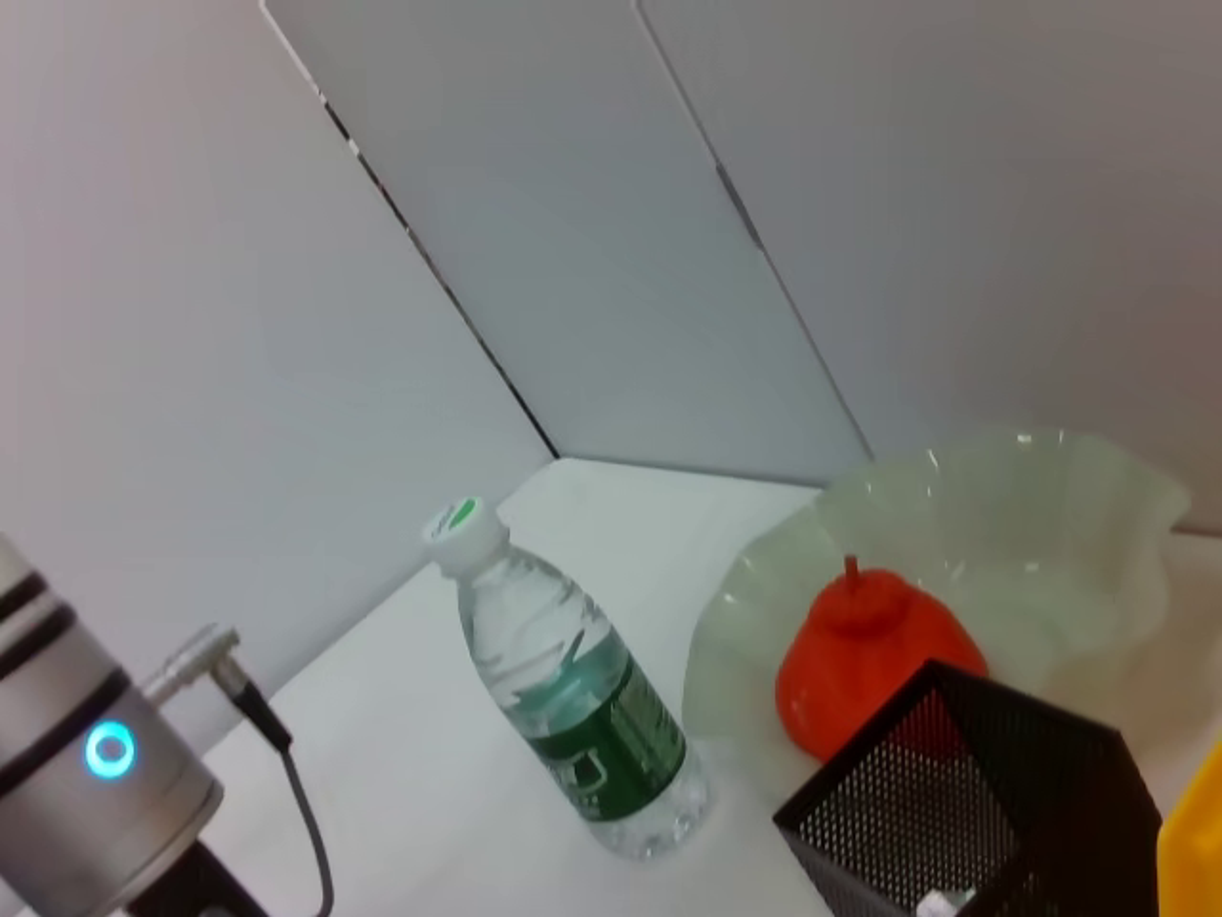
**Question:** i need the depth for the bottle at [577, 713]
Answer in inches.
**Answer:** Approximately 19.0 inches.

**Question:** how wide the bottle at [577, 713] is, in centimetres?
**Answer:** Somewhere near 6.0 centimetres.

